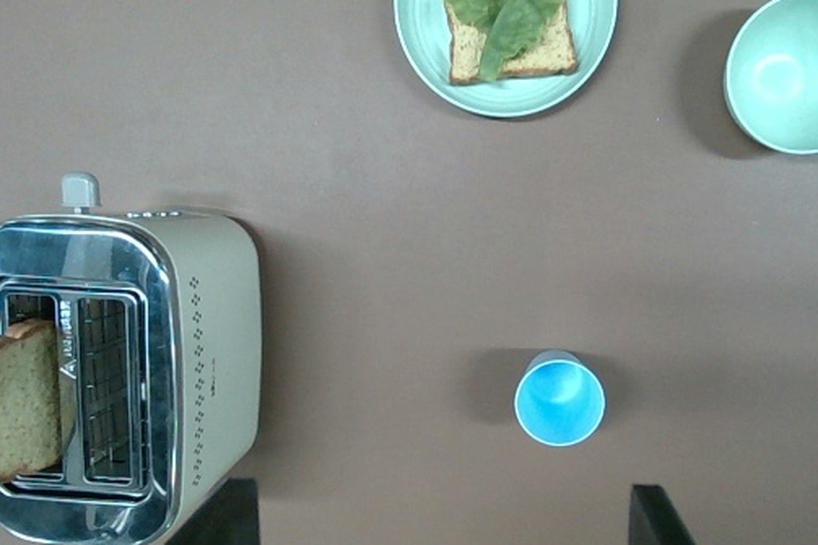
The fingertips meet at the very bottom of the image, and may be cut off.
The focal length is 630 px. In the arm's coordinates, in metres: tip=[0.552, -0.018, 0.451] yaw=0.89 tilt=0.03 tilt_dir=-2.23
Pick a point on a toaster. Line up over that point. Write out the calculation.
Toaster: pixel (148, 293)
Where the gripper would land: (490, 302)
Offset right in the image ≈ -0.239 m
Offset up in the image ≈ 0.032 m
Image right, in the arm's axes = (cos(yaw), sin(yaw)) = (cos(0.89), sin(0.89)) = (0.629, 0.777)
Image up, in the arm's axes = (-sin(yaw), cos(yaw)) = (-0.777, 0.629)
Move = offset right * image right + offset up * image up = -0.239 * (0.629, 0.777) + 0.032 * (-0.777, 0.629) = (-0.175, -0.166) m
New position = tip + move = (0.552, -0.018) + (-0.175, -0.166) = (0.377, -0.184) m
Distance to move = sqrt((-0.175)^2 + (-0.166)^2) = 0.241 m
Lined up already (within 0.02 m)? 0.241 >= 0.02, so no
